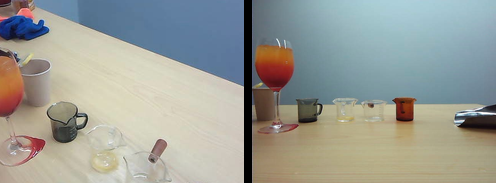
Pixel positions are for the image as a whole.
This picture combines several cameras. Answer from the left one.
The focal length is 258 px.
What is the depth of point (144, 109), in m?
0.591
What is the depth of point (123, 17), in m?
2.109
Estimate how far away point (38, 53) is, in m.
0.834
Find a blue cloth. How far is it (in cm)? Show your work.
Pixel: (21, 27)
Opposite edges: (22, 39), (23, 16)
Apparent size = √((23 − 22)² + (39 − 16)²) = 23 px
Physical size ≈ 7.8 cm
Depth = focal length × physical size ÷ apparent size = 258 × 7.8 ÷ 23 = 87.5 cm
